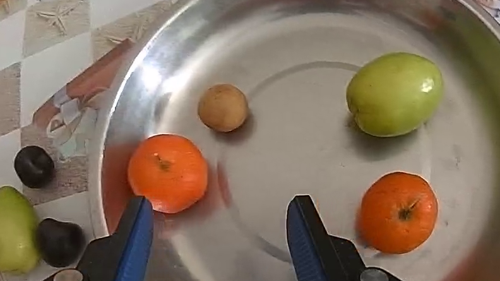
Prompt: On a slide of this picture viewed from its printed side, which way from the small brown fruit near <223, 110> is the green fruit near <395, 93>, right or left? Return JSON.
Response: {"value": "right"}

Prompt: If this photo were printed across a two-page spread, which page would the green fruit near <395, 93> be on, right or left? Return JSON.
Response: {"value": "right"}

